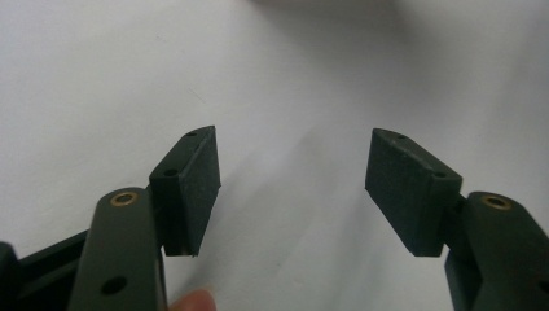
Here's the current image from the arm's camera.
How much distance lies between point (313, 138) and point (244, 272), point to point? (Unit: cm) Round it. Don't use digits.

Seven centimetres.

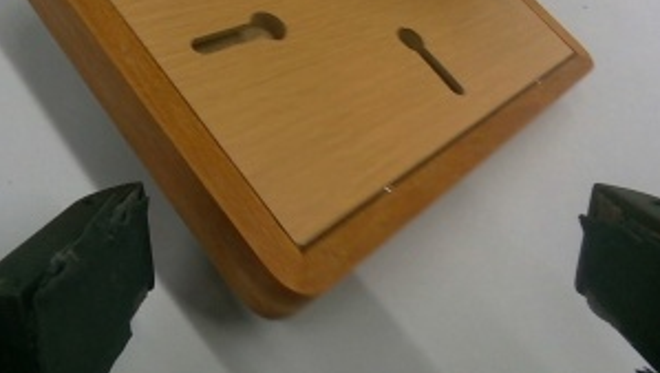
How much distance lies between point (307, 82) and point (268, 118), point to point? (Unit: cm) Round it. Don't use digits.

Two centimetres.

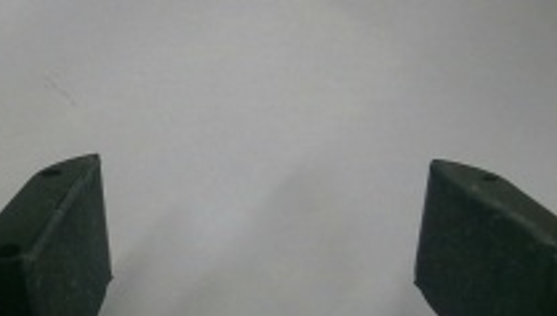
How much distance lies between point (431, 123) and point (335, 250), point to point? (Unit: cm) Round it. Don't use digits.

Five centimetres.

